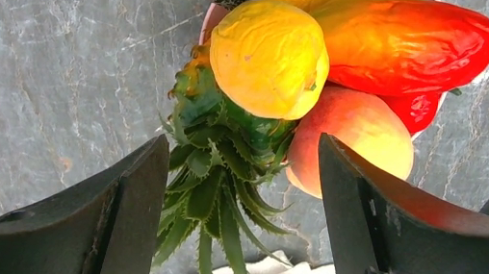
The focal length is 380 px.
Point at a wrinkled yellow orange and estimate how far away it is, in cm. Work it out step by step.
Position in the image: (268, 52)
Opposite edges: (210, 53), (328, 64)
Span in the image = √((328 - 210)² + (64 - 53)²) = 119 px
True span ≈ 5.8 cm
Distance = focal length × true span / span in the image = 380 × 5.8 / 119 = 18.5 cm
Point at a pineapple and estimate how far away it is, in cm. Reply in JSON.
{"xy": [244, 143], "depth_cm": 22.5}
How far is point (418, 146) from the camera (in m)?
0.346
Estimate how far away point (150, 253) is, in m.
0.119
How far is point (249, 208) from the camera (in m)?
0.212
